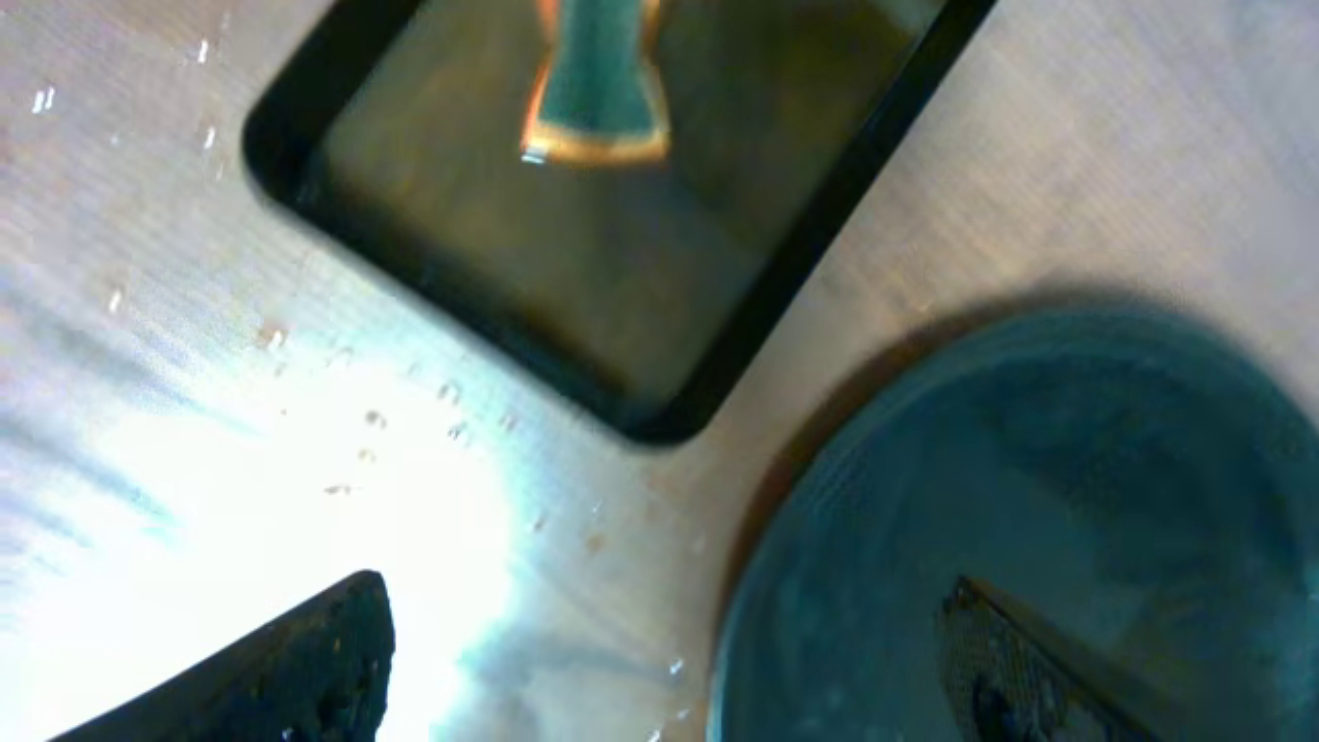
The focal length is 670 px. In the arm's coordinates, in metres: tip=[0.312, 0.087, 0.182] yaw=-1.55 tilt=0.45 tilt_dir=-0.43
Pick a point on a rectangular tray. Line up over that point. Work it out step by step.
Rectangular tray: at (621, 271)
Going straight down, the gripper lands at: (568, 428)
Gap right in the picture ≈ 0.020 m
Gap up in the picture ≈ 0.066 m
Picture right, in the arm's axes = (cos(yaw), sin(yaw)) = (cos(-1.55), sin(-1.55)) = (0.021, -1.000)
Picture up, in the arm's axes = (-sin(yaw), cos(yaw)) = (1.000, 0.021)
Move = gap right × picture right + gap up × picture up = 0.020 × (0.021, -1.000) + 0.066 × (1.000, 0.021) = (0.066, -0.019) m
Goal = tip + move = (0.312, 0.087) + (0.066, -0.019) = (0.378, 0.068) m
Length of the move = √(0.066² + (-0.019)²) = 0.069 m
Lined up before moving (within 0.02 m)? 0.069 ≥ 0.02, so no
